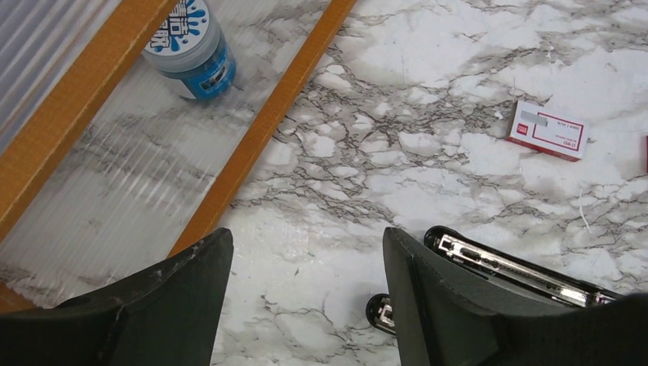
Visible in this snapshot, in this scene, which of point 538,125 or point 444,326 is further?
point 538,125

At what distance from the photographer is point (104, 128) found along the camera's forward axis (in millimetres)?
336

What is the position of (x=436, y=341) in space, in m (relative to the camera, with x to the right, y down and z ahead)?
(0.027, 0.038, 0.083)

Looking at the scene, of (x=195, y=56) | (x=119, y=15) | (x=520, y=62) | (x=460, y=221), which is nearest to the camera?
(x=119, y=15)

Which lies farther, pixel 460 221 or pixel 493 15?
pixel 493 15

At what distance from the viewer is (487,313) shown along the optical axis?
0.06m

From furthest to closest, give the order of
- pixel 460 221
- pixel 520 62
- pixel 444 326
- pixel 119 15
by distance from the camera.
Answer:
1. pixel 520 62
2. pixel 460 221
3. pixel 119 15
4. pixel 444 326

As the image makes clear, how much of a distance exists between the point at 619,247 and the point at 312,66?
32.0cm

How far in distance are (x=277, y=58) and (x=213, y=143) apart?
107 mm

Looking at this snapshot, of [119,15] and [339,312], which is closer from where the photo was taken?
[119,15]

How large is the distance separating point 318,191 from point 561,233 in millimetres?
222

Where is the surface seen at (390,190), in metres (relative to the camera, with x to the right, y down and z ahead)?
(0.061, 0.007, 0.323)

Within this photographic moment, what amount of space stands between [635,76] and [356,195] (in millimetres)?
303

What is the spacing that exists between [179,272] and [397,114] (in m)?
0.28

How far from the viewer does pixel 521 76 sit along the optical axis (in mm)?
347

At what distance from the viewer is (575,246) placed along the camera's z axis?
1.014ft

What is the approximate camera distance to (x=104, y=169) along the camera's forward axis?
1.079 feet

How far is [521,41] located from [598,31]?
0.266 ft

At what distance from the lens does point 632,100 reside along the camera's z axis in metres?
0.34

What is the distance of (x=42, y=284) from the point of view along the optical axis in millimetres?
308

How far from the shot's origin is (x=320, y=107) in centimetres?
34.3

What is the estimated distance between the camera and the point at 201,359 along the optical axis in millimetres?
108

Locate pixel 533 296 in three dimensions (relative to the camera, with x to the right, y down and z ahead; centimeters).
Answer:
(17.0, 9.2, 28.1)
